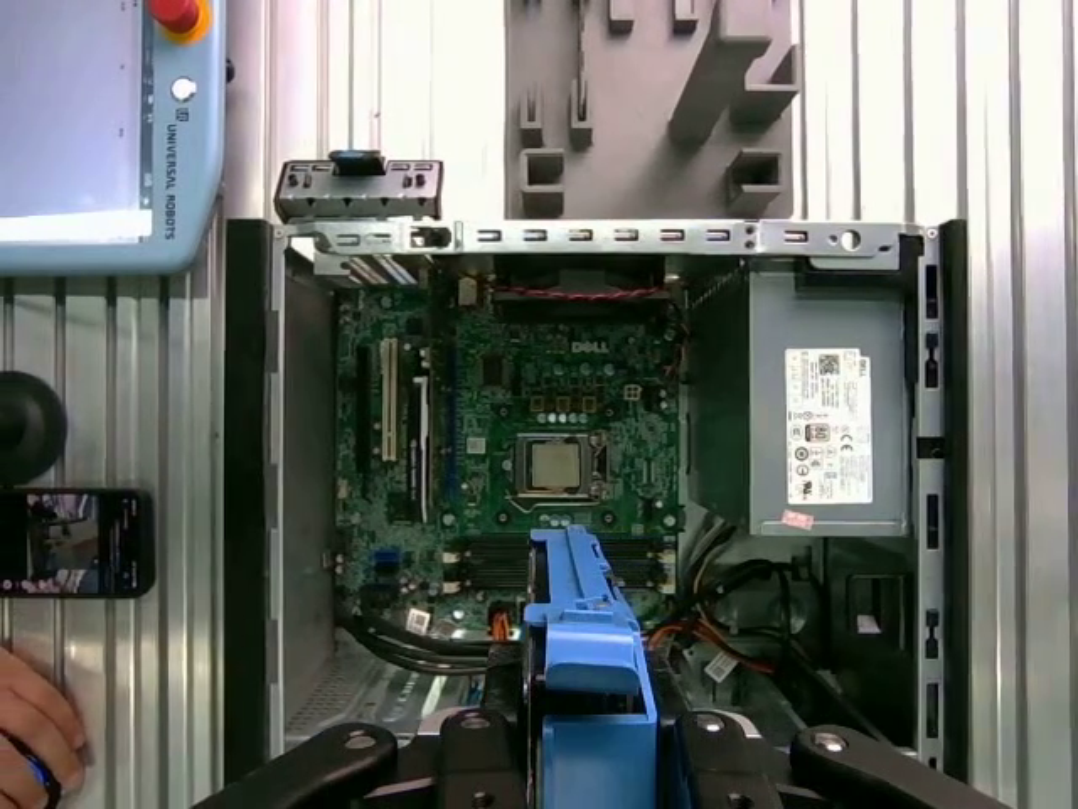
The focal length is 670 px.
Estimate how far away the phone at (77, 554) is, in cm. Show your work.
Physical size: about 7.8 cm
Edge pixels: (77, 489), (77, 595)
Apparent size = 595 - 489 = 106 px
Distance from the camera = focal length * physical size / apparent size = 670 * 7.8 / 106 = 49.3 cm
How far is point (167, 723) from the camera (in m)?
0.493
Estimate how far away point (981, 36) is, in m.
0.494
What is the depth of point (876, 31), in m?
0.495
